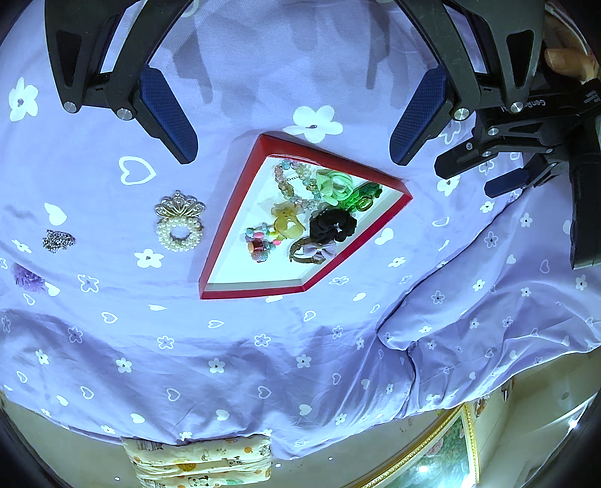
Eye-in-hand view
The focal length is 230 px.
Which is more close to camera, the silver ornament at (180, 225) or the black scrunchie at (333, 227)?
The closer one is the silver ornament.
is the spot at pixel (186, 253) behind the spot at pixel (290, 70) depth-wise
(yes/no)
yes
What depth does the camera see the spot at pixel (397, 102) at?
The spot at pixel (397, 102) sits about 15.2 cm away.
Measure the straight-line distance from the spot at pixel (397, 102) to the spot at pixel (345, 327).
About 65.8 cm.
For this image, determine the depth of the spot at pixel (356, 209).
Depth: 29.2 cm.
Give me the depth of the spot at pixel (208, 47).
Depth: 9.7 cm.
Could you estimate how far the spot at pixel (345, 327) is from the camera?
Roughly 66.4 cm.
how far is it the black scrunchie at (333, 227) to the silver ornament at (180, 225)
17.8 cm
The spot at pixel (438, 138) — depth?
The depth is 18.5 cm.
